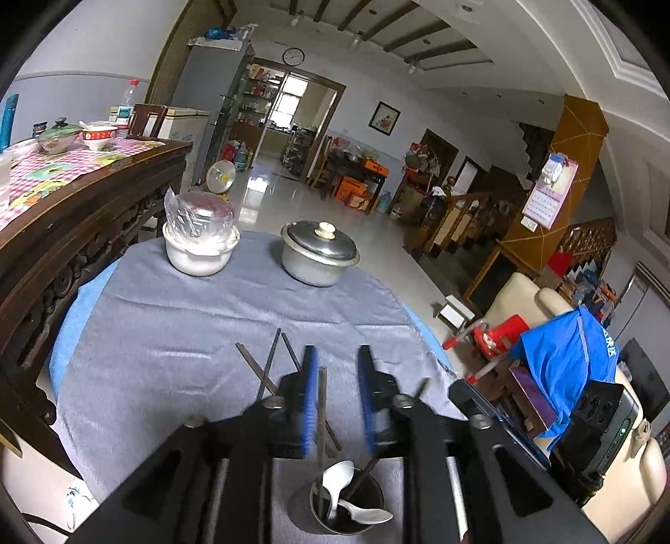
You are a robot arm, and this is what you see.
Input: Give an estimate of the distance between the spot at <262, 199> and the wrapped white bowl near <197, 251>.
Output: approx. 270 centimetres
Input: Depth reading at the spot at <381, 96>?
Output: approx. 367 centimetres
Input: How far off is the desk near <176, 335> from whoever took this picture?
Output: approx. 37 centimetres
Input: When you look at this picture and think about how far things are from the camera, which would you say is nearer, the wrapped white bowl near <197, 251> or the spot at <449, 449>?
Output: the spot at <449, 449>
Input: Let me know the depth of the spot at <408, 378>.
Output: approx. 51 centimetres
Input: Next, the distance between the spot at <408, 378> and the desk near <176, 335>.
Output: approx. 46 centimetres
